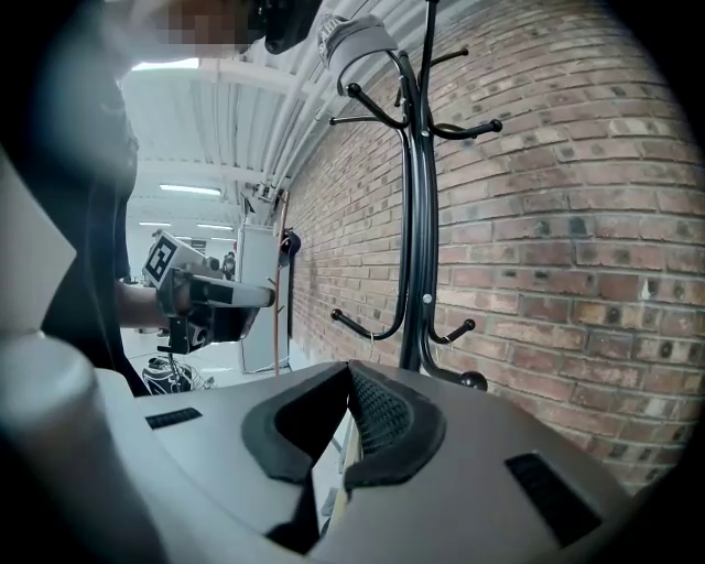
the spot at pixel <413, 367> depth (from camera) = 206mm.
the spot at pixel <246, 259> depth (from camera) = 1472mm.
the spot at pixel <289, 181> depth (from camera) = 2277mm.
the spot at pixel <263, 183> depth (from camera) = 2207mm.
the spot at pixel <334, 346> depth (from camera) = 996mm.
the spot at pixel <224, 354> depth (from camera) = 1739mm.
